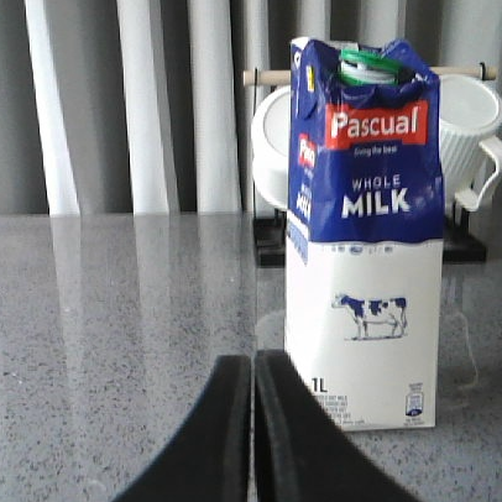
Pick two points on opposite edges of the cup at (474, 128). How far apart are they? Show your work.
Physical span ≈ 11.8 cm
Edge pixels: (470, 76), (480, 206)
Apparent span = √((480 − 470)² + (206 − 76)²) = 130 px
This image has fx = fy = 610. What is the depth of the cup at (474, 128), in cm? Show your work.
Depth = focal length × physical span ÷ apparent span = 610 × 11.8 ÷ 130 = 55.4 cm
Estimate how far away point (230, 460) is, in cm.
7.6
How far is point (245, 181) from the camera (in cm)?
79.0
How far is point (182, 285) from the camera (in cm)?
54.8
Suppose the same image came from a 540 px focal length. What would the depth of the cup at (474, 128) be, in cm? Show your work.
Depth = focal length × physical span ÷ apparent span = 540 × 11.8 ÷ 130 = 49.0 cm
